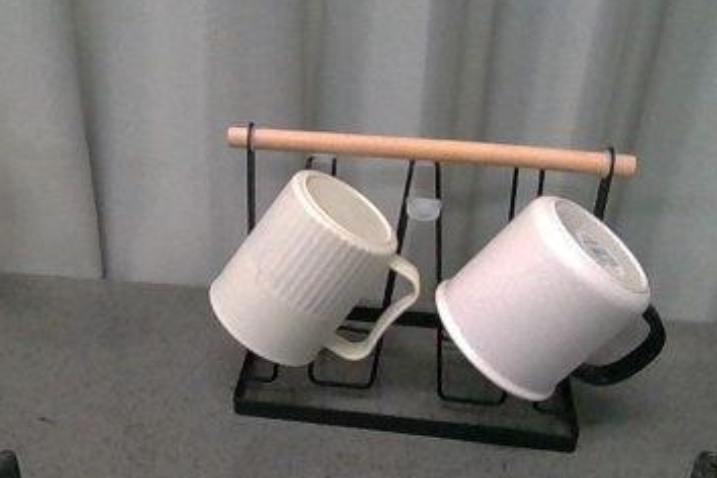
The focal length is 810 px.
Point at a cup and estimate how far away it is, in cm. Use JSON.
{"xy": [323, 246], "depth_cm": 45.4}
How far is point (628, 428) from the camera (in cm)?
53.5
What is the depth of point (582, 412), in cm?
54.9
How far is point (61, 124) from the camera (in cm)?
62.2
